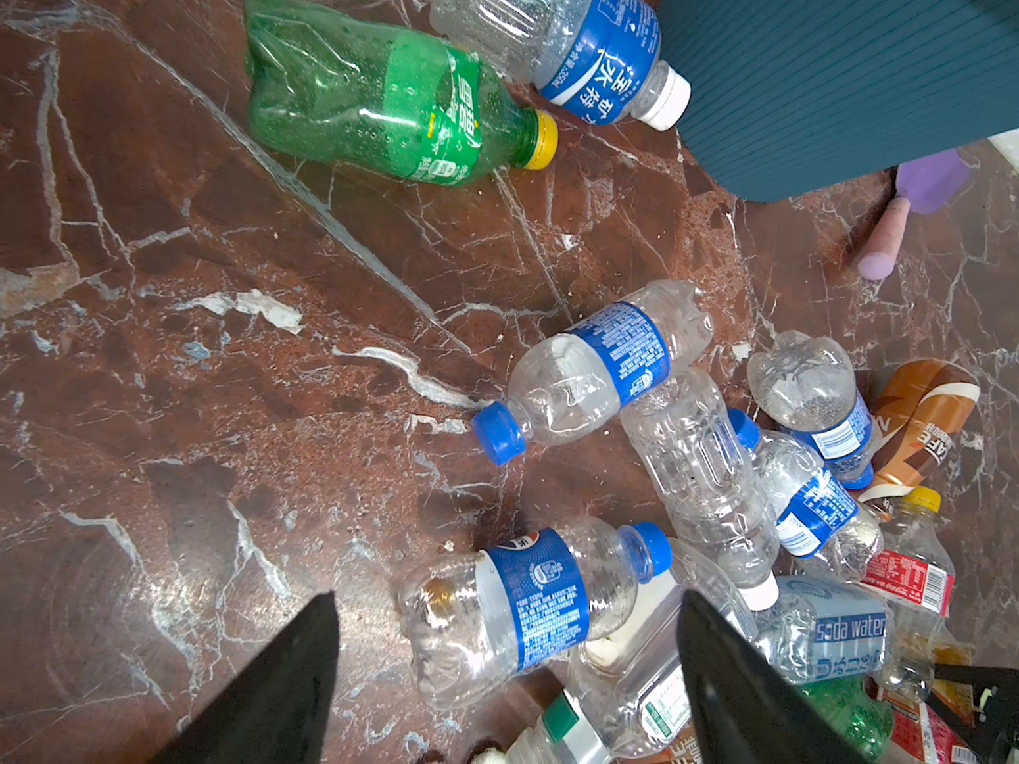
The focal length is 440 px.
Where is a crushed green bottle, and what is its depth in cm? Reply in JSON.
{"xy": [366, 94], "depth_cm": 19.2}
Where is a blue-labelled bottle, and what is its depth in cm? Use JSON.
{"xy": [497, 609], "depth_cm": 21.3}
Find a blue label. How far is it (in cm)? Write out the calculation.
Position in the image: (598, 80)
Endpoints: (576, 36), (647, 74)
Span in pixels = √((647 − 576)² + (74 − 36)²) = 81 px
Physical span ≈ 4.6 cm
Depth = focal length × physical span / span in pixels = 440 × 4.6 / 81 = 25.0 cm
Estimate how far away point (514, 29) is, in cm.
23.4
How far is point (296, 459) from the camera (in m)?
0.230
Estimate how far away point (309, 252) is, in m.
0.234
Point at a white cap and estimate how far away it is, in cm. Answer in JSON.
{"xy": [664, 113], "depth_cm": 28.1}
